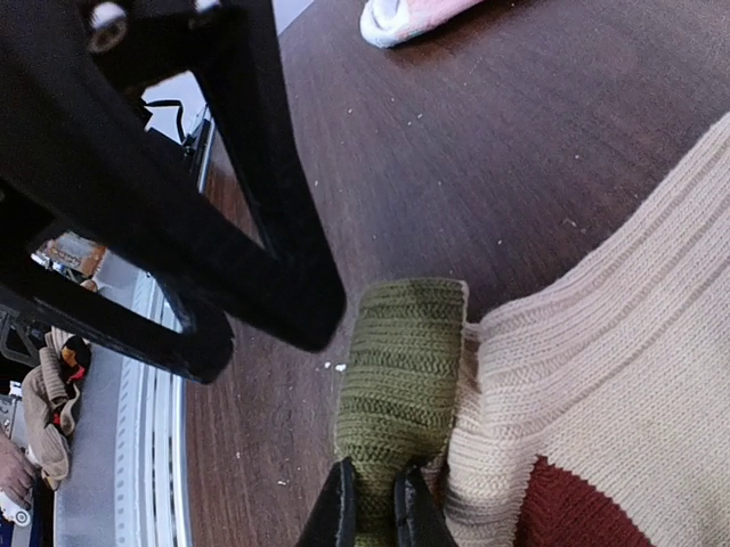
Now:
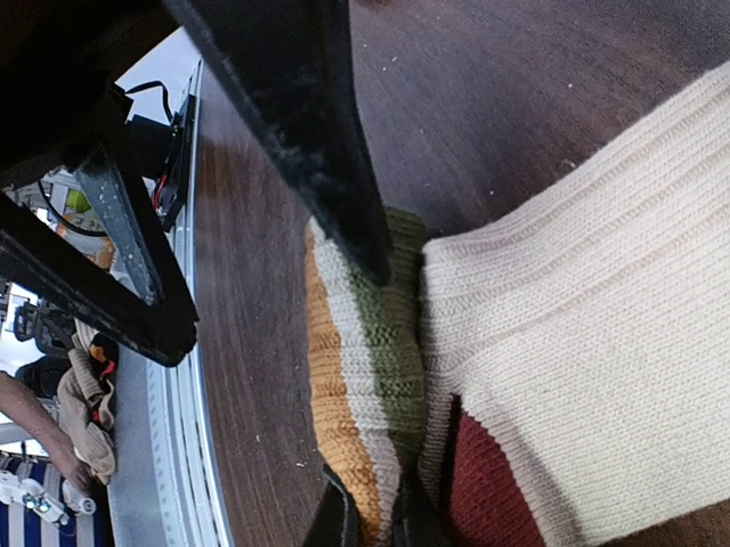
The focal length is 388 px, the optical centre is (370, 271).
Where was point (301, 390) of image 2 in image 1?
[292, 410]
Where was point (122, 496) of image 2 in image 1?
[71, 503]
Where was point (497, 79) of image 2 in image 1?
[514, 145]
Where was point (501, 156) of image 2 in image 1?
[510, 212]
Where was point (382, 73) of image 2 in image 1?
[407, 127]
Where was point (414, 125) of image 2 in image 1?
[433, 177]
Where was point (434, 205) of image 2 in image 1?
[445, 249]
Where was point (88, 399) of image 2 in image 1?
[51, 400]
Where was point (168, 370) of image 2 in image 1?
[146, 382]
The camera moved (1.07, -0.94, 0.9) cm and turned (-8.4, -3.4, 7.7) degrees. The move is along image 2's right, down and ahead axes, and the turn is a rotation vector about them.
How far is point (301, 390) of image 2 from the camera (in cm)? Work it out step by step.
In image 1: (292, 410)
Lens distortion: too large to triangulate
Estimated depth ≈ 13.9 cm
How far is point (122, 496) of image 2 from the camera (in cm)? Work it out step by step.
In image 1: (71, 503)
Lens distortion: too large to triangulate
Estimated depth ≈ 38.0 cm
